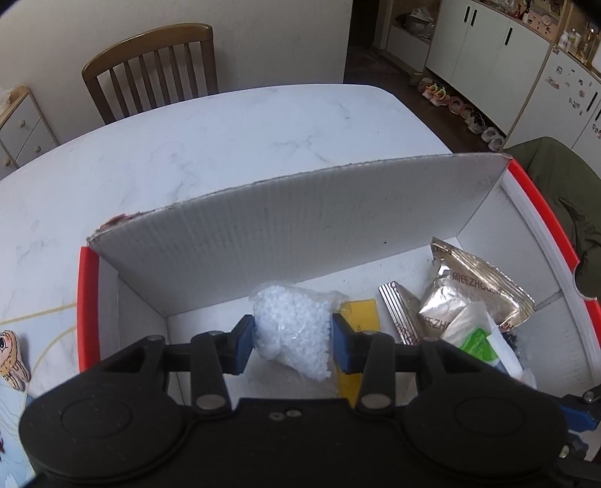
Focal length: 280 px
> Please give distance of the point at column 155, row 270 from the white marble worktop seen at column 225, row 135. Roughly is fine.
22 cm
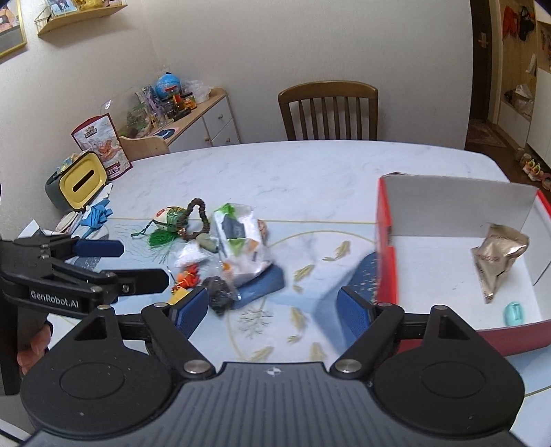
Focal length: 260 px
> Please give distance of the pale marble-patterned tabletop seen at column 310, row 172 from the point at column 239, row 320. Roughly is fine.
34 cm
